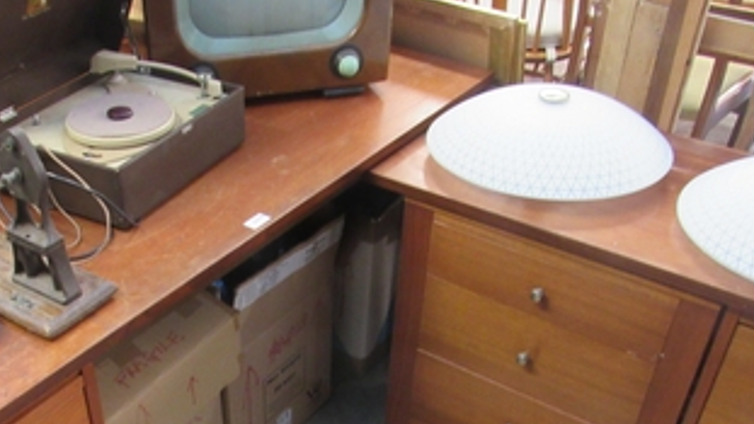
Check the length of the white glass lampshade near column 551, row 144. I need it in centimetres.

roughly 35.7 centimetres

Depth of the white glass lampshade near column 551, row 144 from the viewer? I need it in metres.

roughly 1.752 metres

